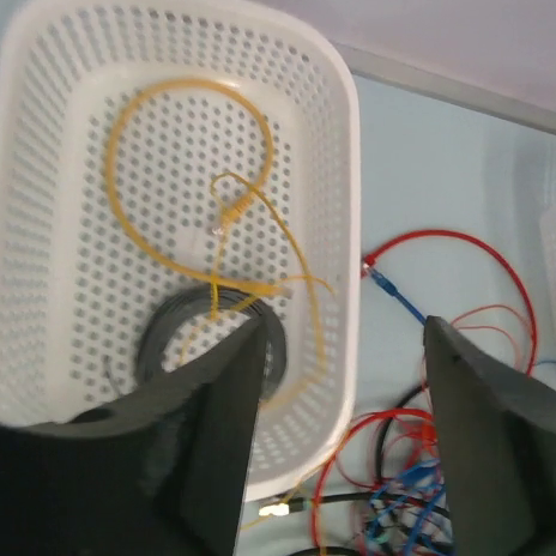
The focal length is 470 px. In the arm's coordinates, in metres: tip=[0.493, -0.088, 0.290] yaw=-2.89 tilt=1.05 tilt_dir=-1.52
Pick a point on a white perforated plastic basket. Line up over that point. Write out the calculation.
White perforated plastic basket: at (66, 292)
Going straight down, the gripper lands at: (246, 334)
Gap right in the picture ≈ -0.138 m
Gap up in the picture ≈ 0.032 m
Picture right, in the arm's axes = (cos(yaw), sin(yaw)) = (cos(-2.89), sin(-2.89)) = (-0.969, -0.249)
Picture up, in the arm's axes = (-sin(yaw), cos(yaw)) = (0.249, -0.969)
Move = gap right * picture right + gap up * picture up = -0.138 * (-0.969, -0.249) + 0.032 * (0.249, -0.969) = (0.142, 0.003) m
Target = tip + move = (0.493, -0.088) + (0.142, 0.003) = (0.635, -0.085) m
Length of the move = sqrt(0.142^2 + 0.003^2) = 0.142 m
Already lined up (within 0.02 m)? 0.142 >= 0.02, so no
